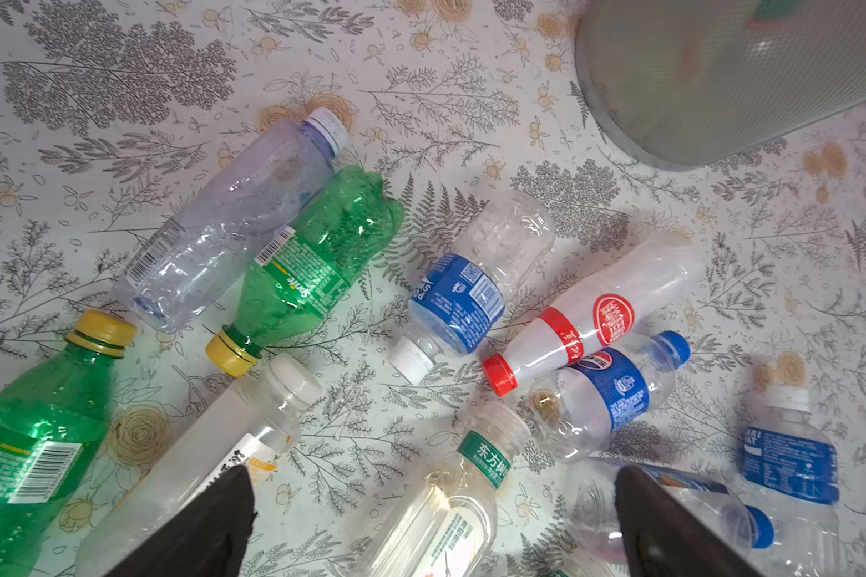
Question: Which way, left or right, would I slide the gripper in a photo edit to move it away from the red cap near x=498, y=371? Return JSON.
Answer: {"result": "left"}

Question: If the red cap near x=498, y=371 should be pushed away from the green Sprite bottle near x=302, y=272, do the fingers go on its left or right side in the camera image? Return JSON.
Answer: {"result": "left"}

Question: To drag a cursor across this photo from the blue cap near x=675, y=346 to the white cap near x=409, y=360, which way would you move the mouse, left or right? Return JSON.
Answer: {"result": "left"}

